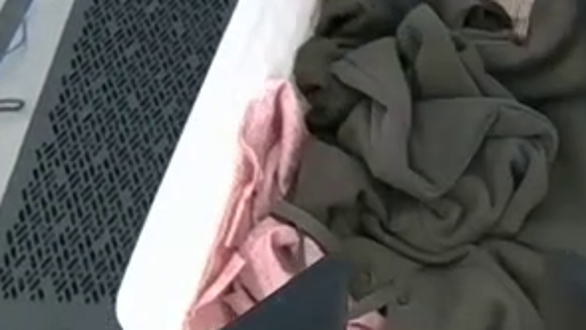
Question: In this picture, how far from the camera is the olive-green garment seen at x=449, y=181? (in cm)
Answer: Depth: 39.8 cm.

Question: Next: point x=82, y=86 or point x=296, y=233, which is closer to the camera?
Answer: Closer: point x=296, y=233

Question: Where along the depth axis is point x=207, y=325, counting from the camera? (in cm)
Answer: Its depth is about 39.2 cm.

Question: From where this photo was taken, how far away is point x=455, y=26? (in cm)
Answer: I'd estimate 46.3 cm.

